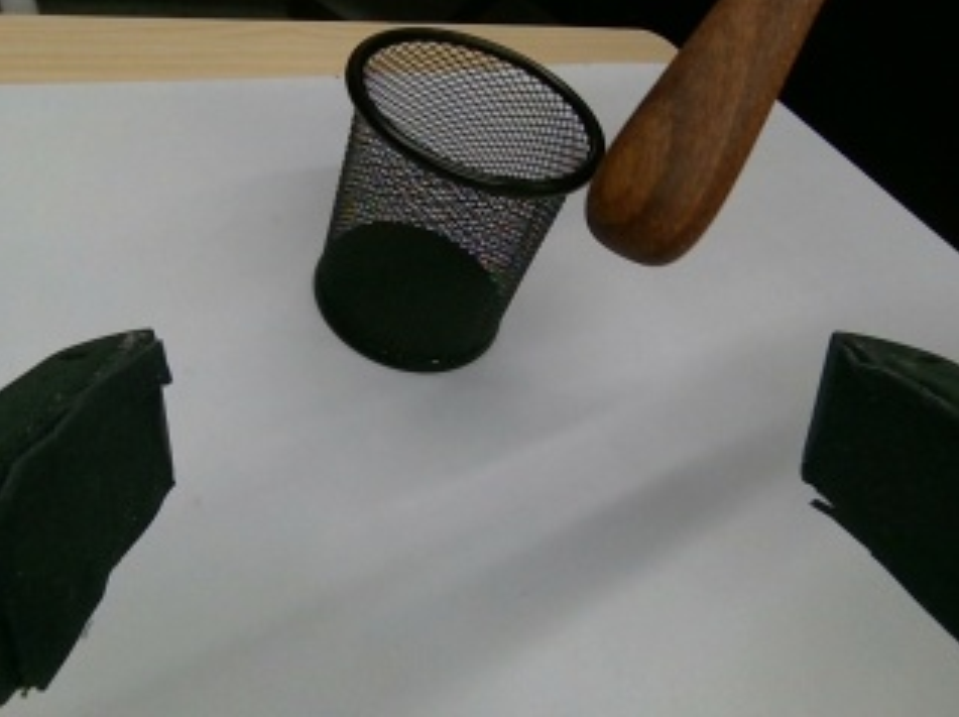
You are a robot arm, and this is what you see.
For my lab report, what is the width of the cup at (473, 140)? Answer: 2.8 in
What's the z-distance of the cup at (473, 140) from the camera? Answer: 10.3 in
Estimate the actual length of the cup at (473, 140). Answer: 5.1 in
